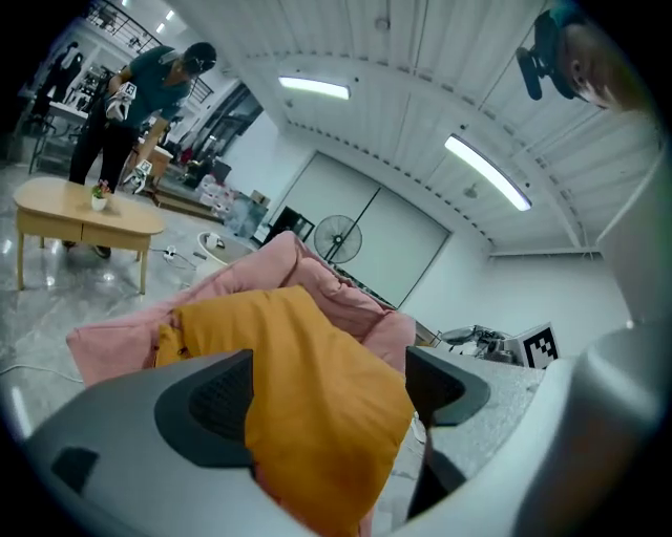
Looking through the camera, the orange pillow located at 305,400 is about 0.21 meters away.
The surface at 475,187 and the surface at 470,313 differ in depth, and the closer of them is the surface at 475,187.
The surface at 432,331 lies at roughly 2.82 meters from the camera.
The z-distance from the camera to the surface at 296,199 is 3.38 meters.
From the camera's viewpoint, the closer of the surface at 476,189 and the surface at 291,254 is the surface at 291,254.
The camera's distance to the surface at 425,162 comes out to 2.09 meters.
Measured in 3D, the distance from the orange pillow located at 305,400 to the surface at 476,189 is 2.64 meters.
